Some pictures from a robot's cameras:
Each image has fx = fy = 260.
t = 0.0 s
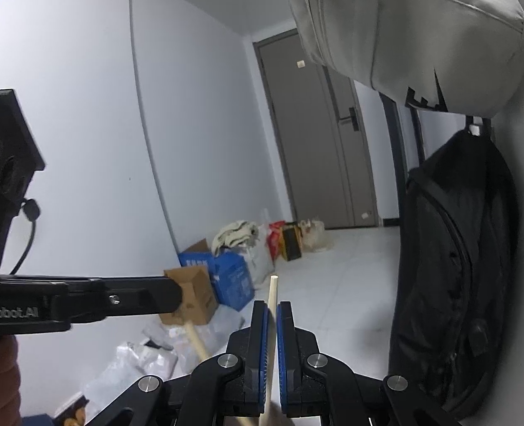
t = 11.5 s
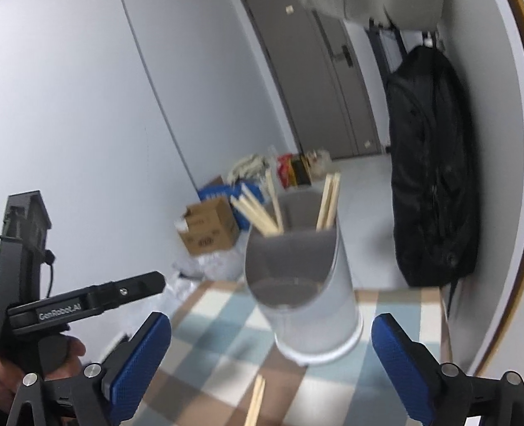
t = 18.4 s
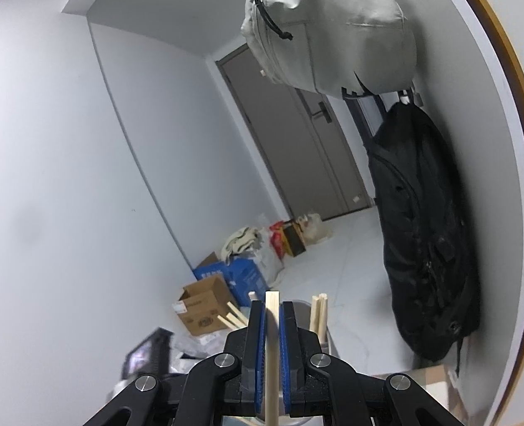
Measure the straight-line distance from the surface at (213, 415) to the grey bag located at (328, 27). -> About 1.2 feet.
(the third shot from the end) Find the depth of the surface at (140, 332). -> Roughly 3.4 feet.
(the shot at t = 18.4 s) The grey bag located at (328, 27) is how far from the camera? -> Close to 0.8 feet.
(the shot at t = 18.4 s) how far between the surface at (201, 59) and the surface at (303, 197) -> Looks like 6.0 feet.
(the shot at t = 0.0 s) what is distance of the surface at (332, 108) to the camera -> Roughly 6.9 feet.
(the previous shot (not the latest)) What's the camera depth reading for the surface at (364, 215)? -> Close to 4.4 feet.
